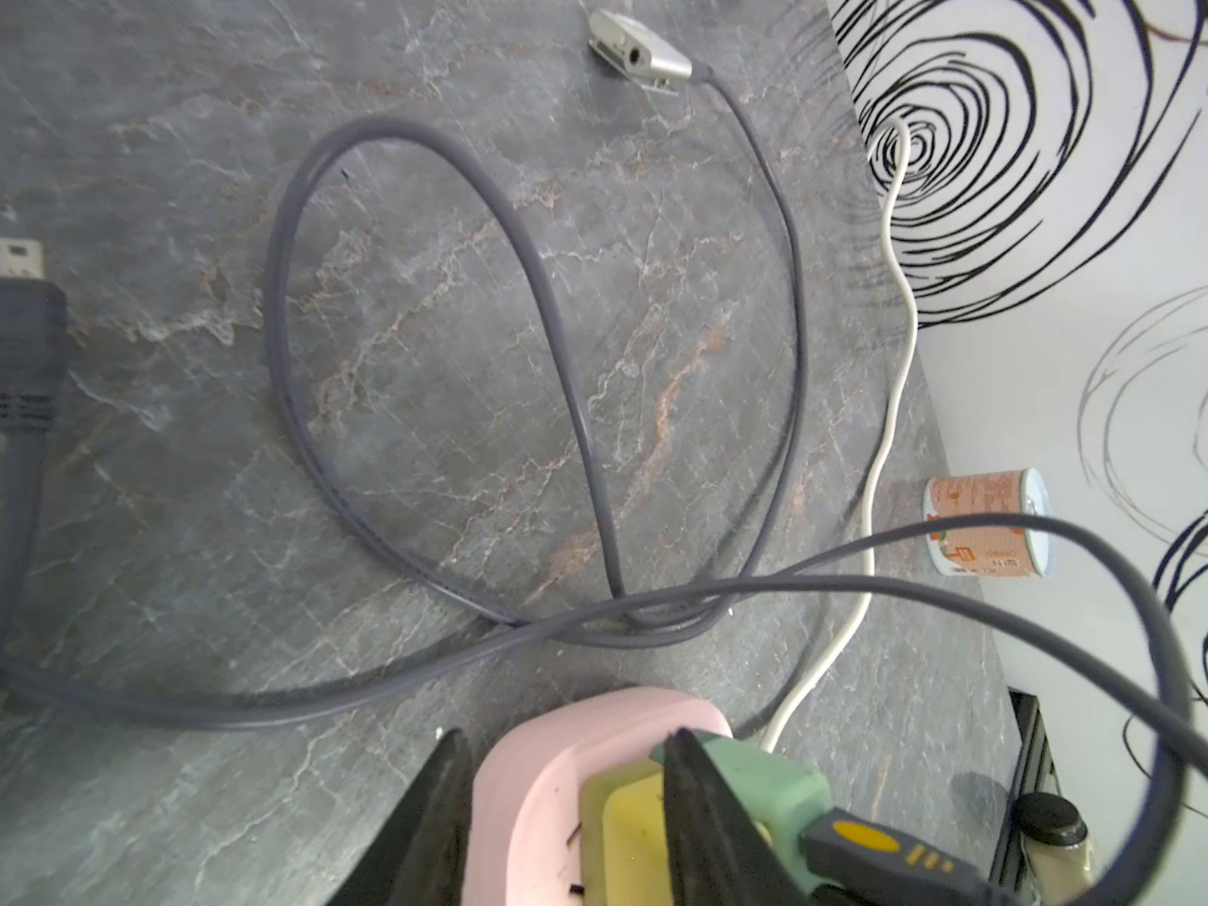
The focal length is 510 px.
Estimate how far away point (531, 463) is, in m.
0.181
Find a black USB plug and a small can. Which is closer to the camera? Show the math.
Black USB plug: at (25, 303), depth ≈ 10.1 cm
Small can: at (971, 552), depth ≈ 37.7 cm
Compare the depths: 10.1 < 37.7
Closer to the camera: black USB plug
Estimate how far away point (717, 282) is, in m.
0.266
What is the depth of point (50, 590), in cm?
10.4
